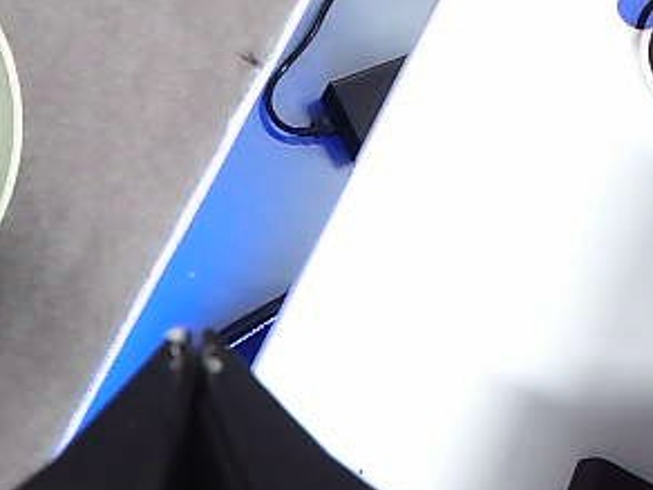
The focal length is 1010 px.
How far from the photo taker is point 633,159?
1.486ft

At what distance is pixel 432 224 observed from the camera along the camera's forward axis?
428 millimetres

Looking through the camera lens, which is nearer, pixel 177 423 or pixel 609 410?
pixel 177 423

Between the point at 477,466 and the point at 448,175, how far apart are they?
116 millimetres

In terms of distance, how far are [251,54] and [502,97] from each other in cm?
10.9

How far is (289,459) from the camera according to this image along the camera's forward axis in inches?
3.80

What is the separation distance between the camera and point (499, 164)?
0.439 metres

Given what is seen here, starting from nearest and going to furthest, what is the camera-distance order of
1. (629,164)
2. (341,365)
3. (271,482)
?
(271,482)
(341,365)
(629,164)

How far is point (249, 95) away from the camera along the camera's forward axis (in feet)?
1.392

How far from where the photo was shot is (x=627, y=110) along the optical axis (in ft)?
1.500

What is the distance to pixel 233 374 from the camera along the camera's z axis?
0.116 metres

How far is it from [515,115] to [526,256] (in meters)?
0.061

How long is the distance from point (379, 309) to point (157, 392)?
1.014 feet

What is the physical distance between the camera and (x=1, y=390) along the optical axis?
0.368m

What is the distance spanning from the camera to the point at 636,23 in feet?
1.530

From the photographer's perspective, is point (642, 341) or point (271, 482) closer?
point (271, 482)

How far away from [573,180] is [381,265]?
0.092m

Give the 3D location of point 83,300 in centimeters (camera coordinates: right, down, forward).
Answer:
(-9.2, 2.2, 38.3)

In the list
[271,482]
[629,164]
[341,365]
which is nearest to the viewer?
[271,482]

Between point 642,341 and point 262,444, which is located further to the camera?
point 642,341

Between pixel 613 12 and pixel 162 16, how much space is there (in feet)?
0.661

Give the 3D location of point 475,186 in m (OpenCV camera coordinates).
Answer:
(0.061, -0.025, 0.435)

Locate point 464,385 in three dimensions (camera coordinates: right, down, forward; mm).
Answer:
(53, 55, 415)
